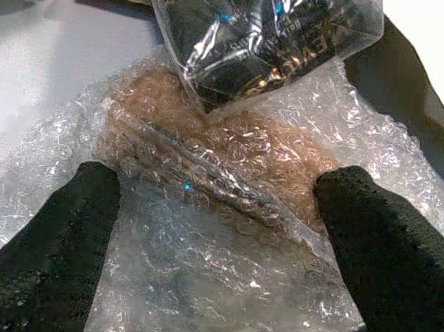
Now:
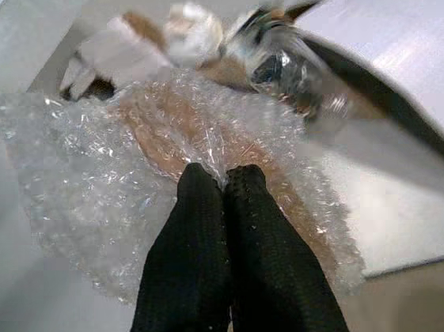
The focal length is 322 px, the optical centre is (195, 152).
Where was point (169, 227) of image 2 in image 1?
on the gripper
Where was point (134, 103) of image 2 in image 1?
moved
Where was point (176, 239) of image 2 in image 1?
on the gripper
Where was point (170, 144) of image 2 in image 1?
moved
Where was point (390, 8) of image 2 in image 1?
out of view
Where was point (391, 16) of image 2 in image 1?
out of view
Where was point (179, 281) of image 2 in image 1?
on the gripper
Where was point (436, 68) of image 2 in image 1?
out of view
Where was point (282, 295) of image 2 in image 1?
on the gripper
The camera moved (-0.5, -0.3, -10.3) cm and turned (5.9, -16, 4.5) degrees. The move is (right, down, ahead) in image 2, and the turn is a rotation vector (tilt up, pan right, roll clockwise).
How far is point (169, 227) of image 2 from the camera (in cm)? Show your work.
Match in image 1: it moves with the camera, so can't triangulate
Estimated depth ≈ 6.8 cm
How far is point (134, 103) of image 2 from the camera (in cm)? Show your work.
Match in image 1: it moved, so can't triangulate
Estimated depth ≈ 12.4 cm
